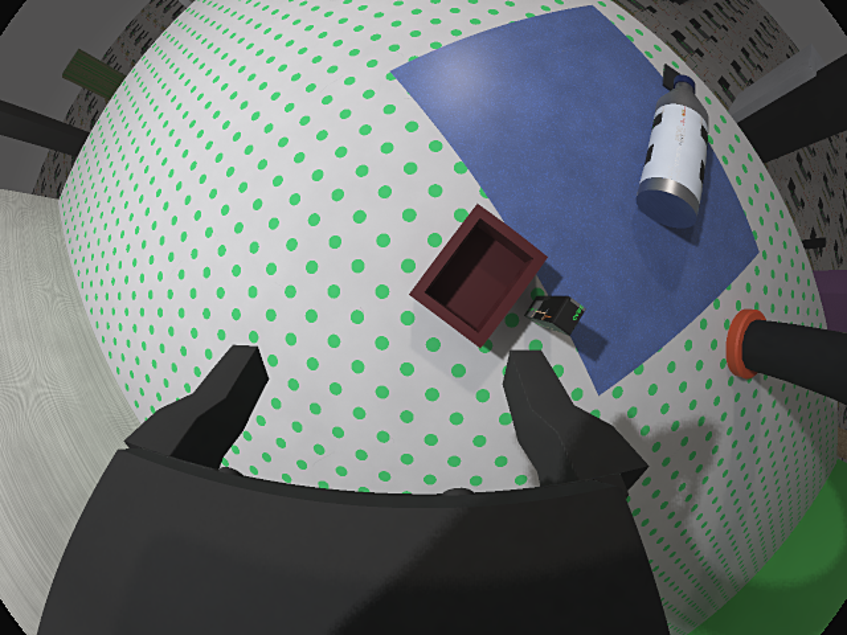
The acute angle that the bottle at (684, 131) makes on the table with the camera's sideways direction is 66 deg.
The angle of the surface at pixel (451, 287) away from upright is 90 deg.
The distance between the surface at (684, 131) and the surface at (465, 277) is 11 in.
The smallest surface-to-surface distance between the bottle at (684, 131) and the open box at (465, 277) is 5 in.
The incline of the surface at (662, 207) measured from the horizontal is 90 deg.
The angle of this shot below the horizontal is 84 deg.
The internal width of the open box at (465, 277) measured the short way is 2 in.
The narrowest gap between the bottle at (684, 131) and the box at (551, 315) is 6 in.
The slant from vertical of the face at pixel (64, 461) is 0 deg.
